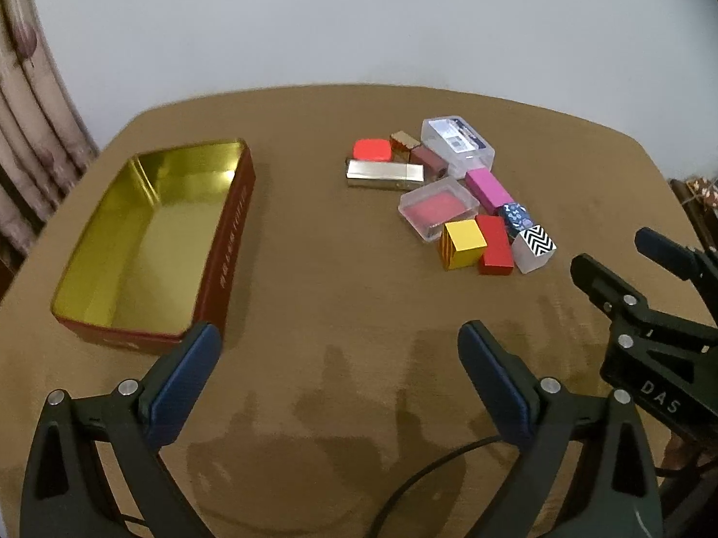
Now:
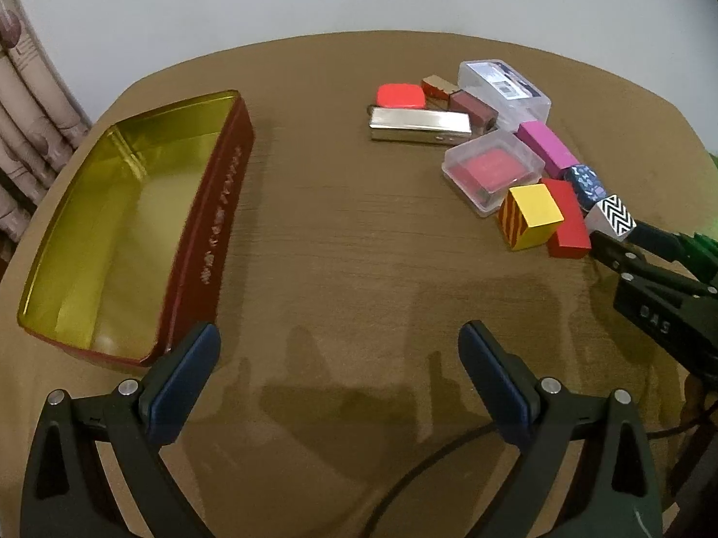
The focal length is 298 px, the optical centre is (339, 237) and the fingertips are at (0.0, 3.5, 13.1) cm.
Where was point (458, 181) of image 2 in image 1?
[409, 218]
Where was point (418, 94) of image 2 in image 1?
[386, 148]
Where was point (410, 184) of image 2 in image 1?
[374, 220]
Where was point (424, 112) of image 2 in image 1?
[388, 164]
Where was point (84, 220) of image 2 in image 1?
[106, 235]
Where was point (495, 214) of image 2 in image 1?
[436, 243]
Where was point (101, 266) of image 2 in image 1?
[120, 277]
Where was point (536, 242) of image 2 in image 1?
[468, 263]
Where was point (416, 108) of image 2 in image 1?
[383, 161]
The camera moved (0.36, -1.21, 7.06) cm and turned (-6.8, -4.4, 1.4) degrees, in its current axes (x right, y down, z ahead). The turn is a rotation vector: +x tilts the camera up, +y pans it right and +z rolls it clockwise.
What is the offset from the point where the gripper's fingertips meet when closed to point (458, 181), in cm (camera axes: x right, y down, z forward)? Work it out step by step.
In image 1: (409, 218)
Lens distortion: too large to triangulate
Depth by eye ≈ 19.6 cm
Right of the camera ≈ 8.4 cm
Down from the camera ≈ -4.0 cm
From the fingertips = (right, down, depth) − fingertips = (8.4, -4.0, 19.6) − (0.0, 3.5, 13.1) = (8.4, -7.5, 6.5) cm
Would the fingertips close on that exact spot? no
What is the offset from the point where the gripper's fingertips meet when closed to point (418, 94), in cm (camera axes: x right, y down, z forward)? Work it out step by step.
In image 1: (386, 148)
Lens distortion: too large to triangulate
Depth by eye ≈ 24.0 cm
Right of the camera ≈ 7.2 cm
Down from the camera ≈ -12.9 cm
From the fingertips = (right, down, depth) − fingertips = (7.2, -12.9, 24.0) − (0.0, 3.5, 13.1) = (7.2, -16.4, 10.9) cm
Would the fingertips close on that exact spot? no
